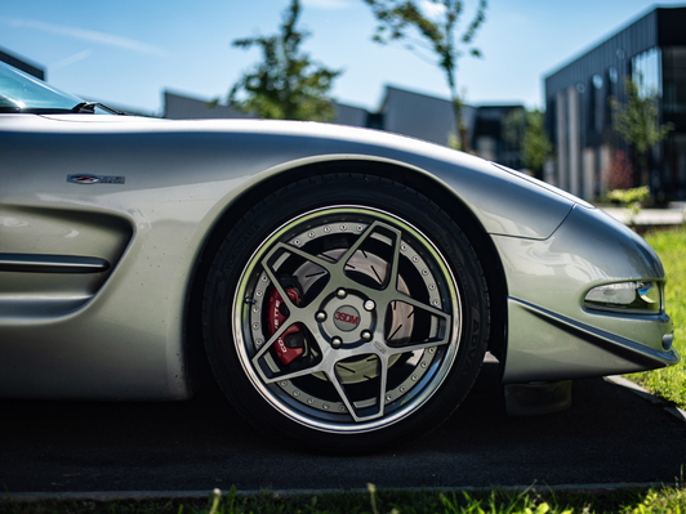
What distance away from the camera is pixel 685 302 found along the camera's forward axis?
153 inches

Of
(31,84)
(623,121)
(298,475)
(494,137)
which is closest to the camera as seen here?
(298,475)

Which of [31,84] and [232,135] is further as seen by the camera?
[31,84]

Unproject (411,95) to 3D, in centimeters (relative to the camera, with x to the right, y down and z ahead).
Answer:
(481, -1121, 3940)

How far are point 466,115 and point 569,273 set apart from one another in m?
46.7

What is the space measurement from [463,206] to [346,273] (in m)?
0.41

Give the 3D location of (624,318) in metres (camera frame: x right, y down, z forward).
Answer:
(0.84, 0.18, 1.66)

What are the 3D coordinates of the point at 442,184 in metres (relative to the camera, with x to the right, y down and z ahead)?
(0.30, -0.22, 1.71)

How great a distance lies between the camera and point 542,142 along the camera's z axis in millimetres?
40339

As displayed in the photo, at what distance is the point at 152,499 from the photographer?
4.78ft

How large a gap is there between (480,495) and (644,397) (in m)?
1.22

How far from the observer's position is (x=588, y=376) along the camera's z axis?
5.56ft

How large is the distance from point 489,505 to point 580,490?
0.86 feet

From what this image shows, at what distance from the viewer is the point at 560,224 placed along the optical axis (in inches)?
66.6

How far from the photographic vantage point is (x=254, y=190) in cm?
174

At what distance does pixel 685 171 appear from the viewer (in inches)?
1123

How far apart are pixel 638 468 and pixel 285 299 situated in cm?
116

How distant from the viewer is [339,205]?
1695mm

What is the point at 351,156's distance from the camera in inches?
67.7

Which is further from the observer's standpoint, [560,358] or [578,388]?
[578,388]

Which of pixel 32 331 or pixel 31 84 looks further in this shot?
pixel 31 84

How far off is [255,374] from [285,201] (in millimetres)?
517

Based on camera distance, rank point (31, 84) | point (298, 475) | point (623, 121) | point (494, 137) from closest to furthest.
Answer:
point (298, 475), point (31, 84), point (623, 121), point (494, 137)
